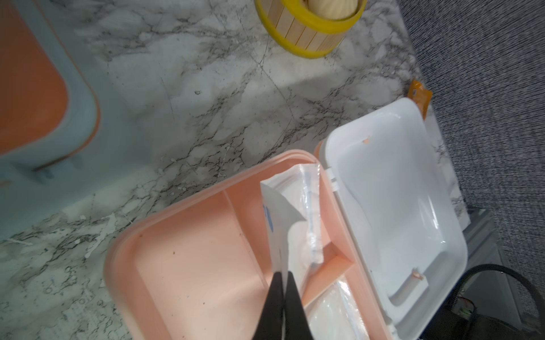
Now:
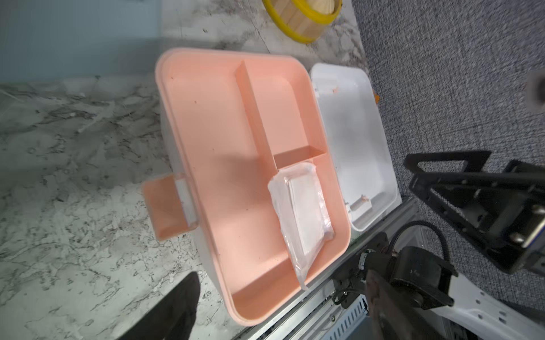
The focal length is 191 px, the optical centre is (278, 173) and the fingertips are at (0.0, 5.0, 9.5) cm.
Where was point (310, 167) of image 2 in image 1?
[337, 284]
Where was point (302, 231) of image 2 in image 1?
out of view
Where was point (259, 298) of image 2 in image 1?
out of view
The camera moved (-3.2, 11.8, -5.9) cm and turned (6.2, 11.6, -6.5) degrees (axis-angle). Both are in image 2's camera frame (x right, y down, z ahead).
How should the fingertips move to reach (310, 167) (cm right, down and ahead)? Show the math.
Same point in image 1: (337, 284)
Lens distortion: small
With the camera's turn undone = (337, 284) rotated by (-6.2, -11.6, 6.5) degrees = (285, 313)
Shift in y = 313 - 167 = 146 px
Pixels from centre = 313 - 173 = 140 px
Depth = (focal length × move down - pixels from centre × move ahead) / shift = (191 × 11.8 - 140 × (-5.9)) / 146 = (2253.8 - (-826)) / 146 = 3079.8 / 146 = 21.1 cm
Right of the camera = (x - centre x) × depth / focal length = (310 - 278) × 21.1 / 191 = 3.5 cm
Down from the camera = (y - centre y) × depth / focal length = (167 - 173) × 21.1 / 191 = -0.7 cm
From the fingertips = (right, down, depth) - fingertips = (3.5, -0.7, 21.1) - (0.0, 5.0, 9.5) = (3.5, -5.7, 11.6) cm
Would the fingertips close on that exact spot? no
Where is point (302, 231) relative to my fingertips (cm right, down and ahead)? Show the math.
Same point in image 1: out of view, so can't triangulate
Estimated depth ≈ 18.2 cm
Right of the camera ≈ 2.3 cm
Down from the camera ≈ 5.2 cm
From the fingertips = (right, down, depth) - fingertips = (2.3, 5.2, 18.2) - (0.0, 5.0, 9.5) = (2.3, 0.2, 8.7) cm
Would the fingertips close on that exact spot? no
